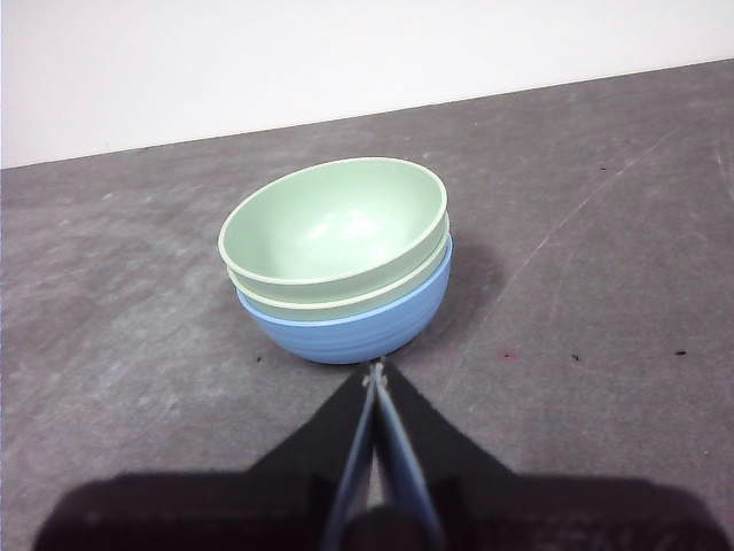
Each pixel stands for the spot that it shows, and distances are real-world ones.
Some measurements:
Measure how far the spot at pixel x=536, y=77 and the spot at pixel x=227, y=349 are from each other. around 22.3 inches
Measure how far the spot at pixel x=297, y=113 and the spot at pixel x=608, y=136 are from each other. around 17.6 inches
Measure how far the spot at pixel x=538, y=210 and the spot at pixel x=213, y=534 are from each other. around 16.3 inches
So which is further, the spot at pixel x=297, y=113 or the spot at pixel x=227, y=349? the spot at pixel x=297, y=113
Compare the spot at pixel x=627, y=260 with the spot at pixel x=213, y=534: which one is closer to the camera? the spot at pixel x=213, y=534
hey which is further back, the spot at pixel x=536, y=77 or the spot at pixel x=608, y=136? the spot at pixel x=536, y=77
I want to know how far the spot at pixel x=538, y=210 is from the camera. around 16.9 inches
